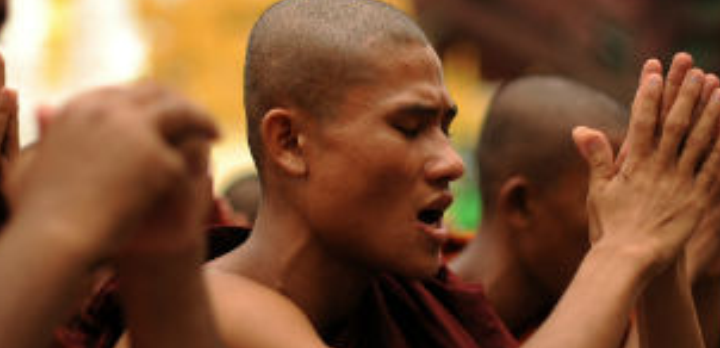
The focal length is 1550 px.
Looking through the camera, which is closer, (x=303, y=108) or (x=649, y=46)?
(x=303, y=108)

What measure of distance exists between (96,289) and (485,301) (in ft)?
2.21

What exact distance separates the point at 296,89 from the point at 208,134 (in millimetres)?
847

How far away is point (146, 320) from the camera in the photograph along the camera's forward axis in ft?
5.35

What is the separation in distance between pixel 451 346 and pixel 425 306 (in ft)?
0.35

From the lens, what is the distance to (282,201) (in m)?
2.39

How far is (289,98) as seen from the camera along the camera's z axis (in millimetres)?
2406

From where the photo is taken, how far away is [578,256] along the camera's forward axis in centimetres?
333

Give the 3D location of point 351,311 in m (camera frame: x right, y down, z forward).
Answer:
(-0.01, 0.22, 2.46)

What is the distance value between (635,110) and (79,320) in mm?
922

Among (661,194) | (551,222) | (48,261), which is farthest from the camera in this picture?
(551,222)

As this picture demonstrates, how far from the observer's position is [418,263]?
90.7 inches

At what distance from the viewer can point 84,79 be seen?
33073mm

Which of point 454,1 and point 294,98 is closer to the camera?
point 294,98

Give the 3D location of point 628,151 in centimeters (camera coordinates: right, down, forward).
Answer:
(41, -3, 234)

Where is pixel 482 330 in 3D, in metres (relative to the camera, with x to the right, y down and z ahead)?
(0.21, 0.27, 2.62)

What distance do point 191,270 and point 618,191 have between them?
35.1 inches

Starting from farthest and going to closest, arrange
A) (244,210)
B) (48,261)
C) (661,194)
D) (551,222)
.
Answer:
(244,210) → (551,222) → (661,194) → (48,261)

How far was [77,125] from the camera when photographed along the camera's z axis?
4.96 feet

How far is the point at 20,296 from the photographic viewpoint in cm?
145

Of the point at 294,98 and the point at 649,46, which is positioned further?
the point at 649,46

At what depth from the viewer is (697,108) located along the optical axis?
2.35m

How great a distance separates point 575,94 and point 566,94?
21 mm
